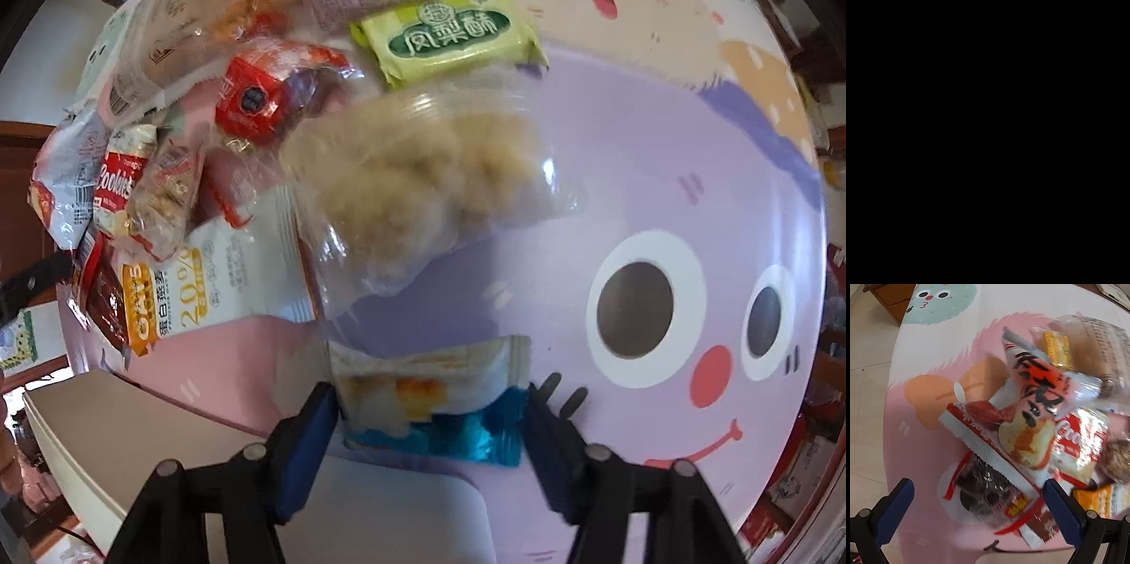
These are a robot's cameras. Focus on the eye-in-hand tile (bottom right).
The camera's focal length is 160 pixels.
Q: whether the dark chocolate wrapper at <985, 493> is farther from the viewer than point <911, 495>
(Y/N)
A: Y
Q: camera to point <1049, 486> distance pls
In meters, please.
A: The camera is 0.097 meters from point <1049, 486>.
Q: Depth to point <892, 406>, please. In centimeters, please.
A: That's 13.9 centimeters.
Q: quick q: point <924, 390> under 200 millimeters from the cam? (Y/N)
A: Y
